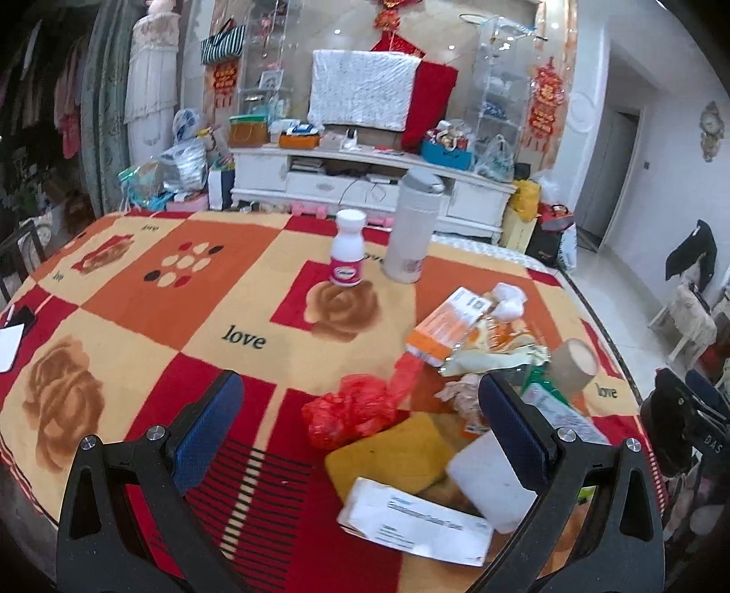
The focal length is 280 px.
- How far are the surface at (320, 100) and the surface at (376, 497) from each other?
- 224.9 centimeters
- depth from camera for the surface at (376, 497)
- 15.0 centimeters
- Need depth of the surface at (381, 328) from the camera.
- 35.7 centimeters
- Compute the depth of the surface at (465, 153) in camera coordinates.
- 153.7 centimeters
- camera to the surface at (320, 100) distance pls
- 170.2 centimeters
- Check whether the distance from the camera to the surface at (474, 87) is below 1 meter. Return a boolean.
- false
